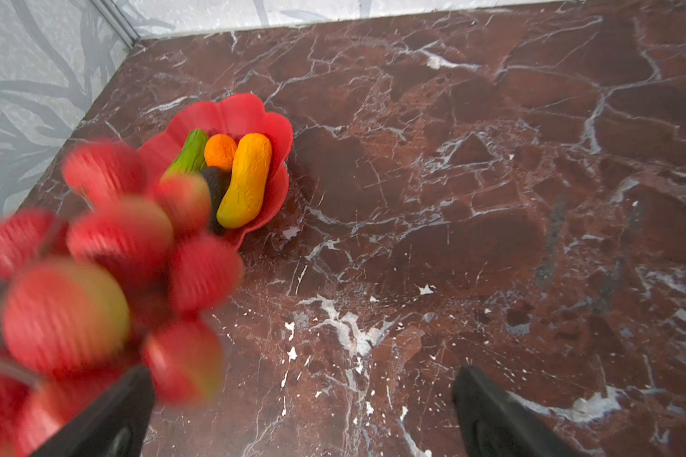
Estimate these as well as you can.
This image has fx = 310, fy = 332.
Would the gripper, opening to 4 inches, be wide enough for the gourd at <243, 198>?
Yes
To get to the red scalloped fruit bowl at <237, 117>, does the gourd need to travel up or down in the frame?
up
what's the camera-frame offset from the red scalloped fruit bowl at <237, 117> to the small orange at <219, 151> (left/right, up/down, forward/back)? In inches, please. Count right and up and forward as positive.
[-0.7, -2.0, -1.3]
